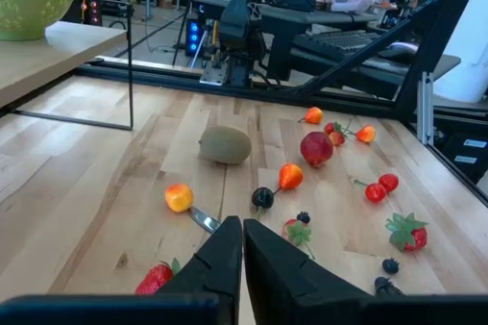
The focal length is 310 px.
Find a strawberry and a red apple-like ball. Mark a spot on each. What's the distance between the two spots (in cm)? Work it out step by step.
Strawberry: pixel (408, 236), depth ≈ 32.5 cm
Red apple-like ball: pixel (317, 145), depth ≈ 44.8 cm
Gap in the image plane ≈ 12.1 cm
Depth gap = 44.8 − 32.5 = 12.3 cm
Total distance = √(gap in the image plane² + depth gap²) = √(12.1² + 12.3²) = 17.3 cm
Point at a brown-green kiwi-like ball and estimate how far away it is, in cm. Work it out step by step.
Pixel: (225, 142)
Edge pixels: (201, 139), (250, 150)
Size in pixels = √((250 − 201)² + (150 − 139)²) = 50 px
Real size ≈ 6.9 cm
Depth = focal length × real size / size in pixels = 310 × 6.9 / 50 = 42.8 cm
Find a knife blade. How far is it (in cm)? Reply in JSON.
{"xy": [207, 222], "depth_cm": 33.2}
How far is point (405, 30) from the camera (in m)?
0.634
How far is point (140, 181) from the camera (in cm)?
38.5
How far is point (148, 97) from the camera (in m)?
0.625
